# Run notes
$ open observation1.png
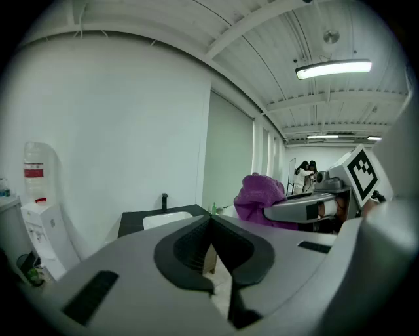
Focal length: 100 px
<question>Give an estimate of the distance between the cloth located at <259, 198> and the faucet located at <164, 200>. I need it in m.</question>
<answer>0.96 m</answer>
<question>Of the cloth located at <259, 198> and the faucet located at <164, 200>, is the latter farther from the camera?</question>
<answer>yes</answer>
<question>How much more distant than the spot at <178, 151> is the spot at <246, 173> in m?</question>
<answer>1.30 m</answer>
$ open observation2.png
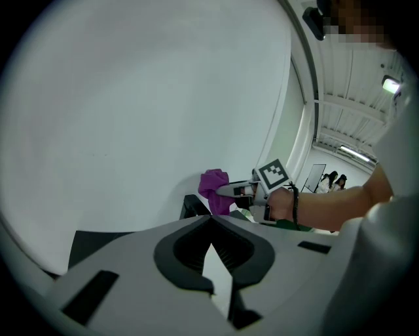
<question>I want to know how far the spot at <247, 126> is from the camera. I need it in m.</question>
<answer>0.39 m</answer>
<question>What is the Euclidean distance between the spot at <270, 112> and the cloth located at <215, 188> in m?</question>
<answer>0.52 m</answer>
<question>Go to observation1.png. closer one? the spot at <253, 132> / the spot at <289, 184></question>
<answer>the spot at <253, 132></answer>
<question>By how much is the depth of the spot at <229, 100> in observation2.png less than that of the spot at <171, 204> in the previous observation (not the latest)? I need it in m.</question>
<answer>0.77 m</answer>
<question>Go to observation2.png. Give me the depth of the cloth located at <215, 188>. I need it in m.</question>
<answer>0.27 m</answer>
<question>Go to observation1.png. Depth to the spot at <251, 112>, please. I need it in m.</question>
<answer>2.27 m</answer>
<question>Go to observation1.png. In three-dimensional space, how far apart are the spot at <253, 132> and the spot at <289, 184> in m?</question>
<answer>3.64 m</answer>
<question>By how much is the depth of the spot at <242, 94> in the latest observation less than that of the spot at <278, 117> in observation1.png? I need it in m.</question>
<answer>2.42 m</answer>
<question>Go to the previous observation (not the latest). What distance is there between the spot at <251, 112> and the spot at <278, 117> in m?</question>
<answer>1.36 m</answer>
